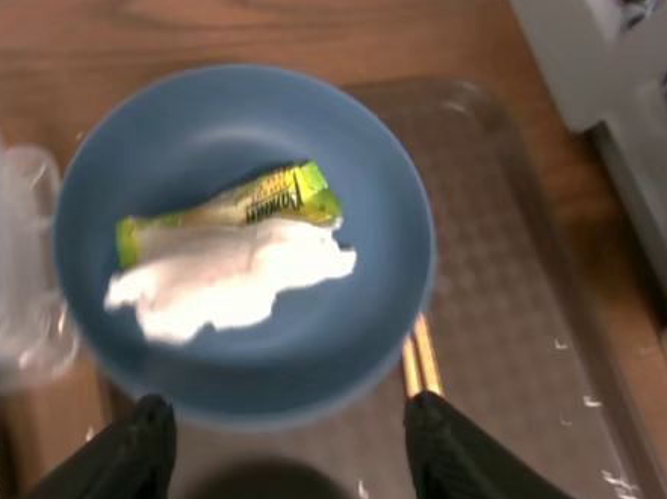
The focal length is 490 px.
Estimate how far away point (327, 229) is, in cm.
28.4
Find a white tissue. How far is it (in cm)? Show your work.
Pixel: (212, 272)
Edges: (108, 289), (348, 274)
Apparent size = sqrt((348 - 108)^2 + (289 - 274)^2) = 240 px
True size ≈ 13.7 cm
Distance = focal length * true size / apparent size = 490 * 13.7 / 240 = 28.0 cm
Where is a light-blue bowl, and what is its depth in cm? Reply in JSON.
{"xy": [229, 121], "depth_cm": 30.7}
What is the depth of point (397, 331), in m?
0.259
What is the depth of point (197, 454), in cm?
26.6
